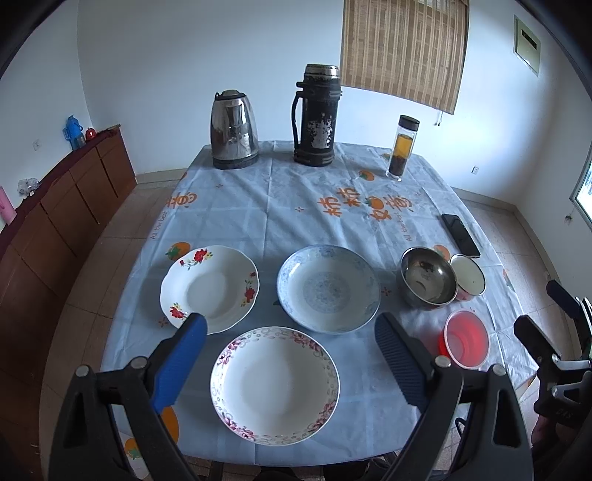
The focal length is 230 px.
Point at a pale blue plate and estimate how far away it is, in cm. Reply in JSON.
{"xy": [329, 289], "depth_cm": 39.0}
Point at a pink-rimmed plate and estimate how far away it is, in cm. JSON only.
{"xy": [275, 385], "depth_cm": 28.4}
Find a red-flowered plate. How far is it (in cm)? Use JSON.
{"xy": [209, 288], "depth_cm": 38.6}
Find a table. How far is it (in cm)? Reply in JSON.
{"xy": [281, 207], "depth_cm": 54.4}
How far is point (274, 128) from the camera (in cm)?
178.6
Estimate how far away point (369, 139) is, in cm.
182.9
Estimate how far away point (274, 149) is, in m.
0.766
